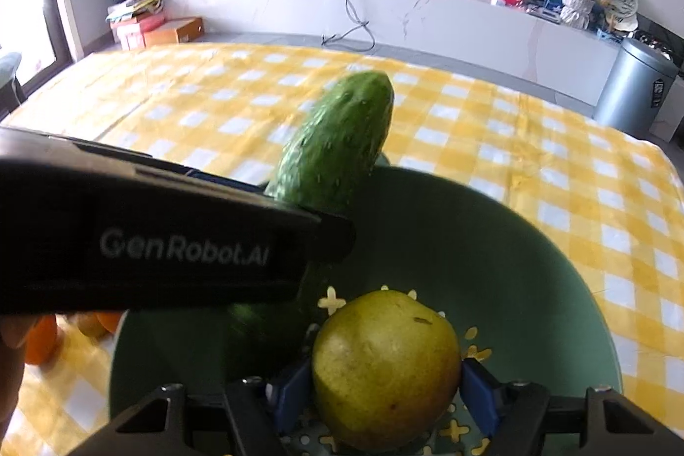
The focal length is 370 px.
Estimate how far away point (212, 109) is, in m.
0.350
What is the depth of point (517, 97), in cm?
40.9
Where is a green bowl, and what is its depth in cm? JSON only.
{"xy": [473, 261], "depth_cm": 18.5}
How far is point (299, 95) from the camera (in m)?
0.368
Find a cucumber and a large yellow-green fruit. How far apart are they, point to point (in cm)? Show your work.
Cucumber: at (331, 156), depth ≈ 13.1 cm
Large yellow-green fruit: at (386, 357), depth ≈ 11.3 cm
Gap across the image ≈ 7.2 cm
Depth gap = 13.1 − 11.3 = 1.8 cm
Straight-line distance = √(gap across the image² + depth gap²) = √(7.2² + 1.8²) = 7.4 cm
